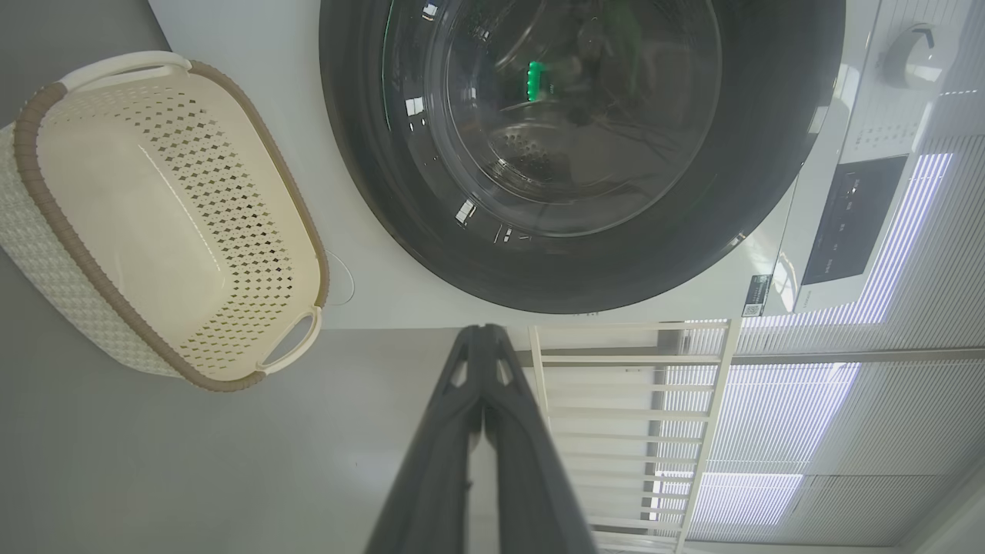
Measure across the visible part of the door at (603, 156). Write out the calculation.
Actual size ≈ 44.1 cm
Opposite edges: (342, 156), (806, 156)
Size in pixels = 806 - 342 = 464 px
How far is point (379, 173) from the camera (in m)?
0.398
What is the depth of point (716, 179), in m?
0.356
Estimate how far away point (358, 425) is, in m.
0.737
